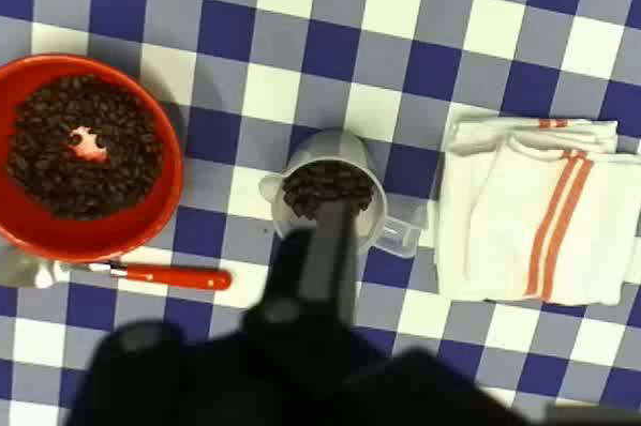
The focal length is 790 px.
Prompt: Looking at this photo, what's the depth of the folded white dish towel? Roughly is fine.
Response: Looks like 0.65 metres.

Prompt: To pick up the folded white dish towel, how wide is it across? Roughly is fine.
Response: I'd put it at 0.17 metres.

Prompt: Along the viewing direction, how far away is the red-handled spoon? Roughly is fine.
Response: The camera is 0.66 metres from the red-handled spoon.

